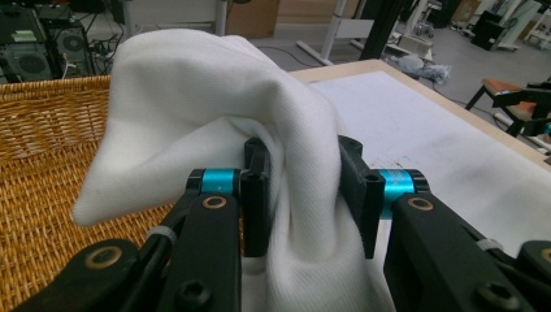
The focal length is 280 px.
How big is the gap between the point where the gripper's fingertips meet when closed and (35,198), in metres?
0.323

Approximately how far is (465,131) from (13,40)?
62.04 inches

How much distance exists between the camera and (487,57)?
12.128ft

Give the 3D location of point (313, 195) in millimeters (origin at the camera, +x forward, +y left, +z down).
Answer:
(89, -12, 12)

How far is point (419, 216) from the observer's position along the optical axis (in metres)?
0.067

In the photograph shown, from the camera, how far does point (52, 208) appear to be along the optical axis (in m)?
0.295

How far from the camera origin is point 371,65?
838 millimetres

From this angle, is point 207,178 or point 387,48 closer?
point 207,178

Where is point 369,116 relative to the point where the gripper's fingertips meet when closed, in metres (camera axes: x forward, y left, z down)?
(0.467, -0.184, -0.089)

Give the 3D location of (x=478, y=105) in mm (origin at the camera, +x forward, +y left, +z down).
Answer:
(2388, -1734, -427)

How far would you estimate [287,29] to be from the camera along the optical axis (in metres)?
2.917

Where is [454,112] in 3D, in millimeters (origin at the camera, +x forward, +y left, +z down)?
(705, -449, -109)

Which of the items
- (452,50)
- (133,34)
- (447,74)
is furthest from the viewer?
(452,50)

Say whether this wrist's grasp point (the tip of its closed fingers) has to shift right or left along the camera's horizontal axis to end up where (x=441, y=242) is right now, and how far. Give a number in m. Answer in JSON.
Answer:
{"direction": "right", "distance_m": 0.025}

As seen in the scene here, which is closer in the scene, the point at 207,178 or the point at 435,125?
the point at 207,178

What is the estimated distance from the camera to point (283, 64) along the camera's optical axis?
227.2 cm

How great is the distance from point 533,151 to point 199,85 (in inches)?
32.19

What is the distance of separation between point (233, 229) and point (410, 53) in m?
3.336

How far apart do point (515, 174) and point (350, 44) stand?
270.8cm

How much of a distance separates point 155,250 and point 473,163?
24.20 inches

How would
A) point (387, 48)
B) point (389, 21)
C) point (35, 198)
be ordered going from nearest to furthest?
1. point (35, 198)
2. point (389, 21)
3. point (387, 48)

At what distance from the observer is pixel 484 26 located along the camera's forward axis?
3.964 meters

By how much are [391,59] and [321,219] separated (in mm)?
3115

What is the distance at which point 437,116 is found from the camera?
0.645 metres

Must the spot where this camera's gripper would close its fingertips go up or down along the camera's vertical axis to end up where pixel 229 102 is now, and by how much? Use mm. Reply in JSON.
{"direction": "up", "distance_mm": 30}

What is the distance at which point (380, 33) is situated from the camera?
4.893 feet
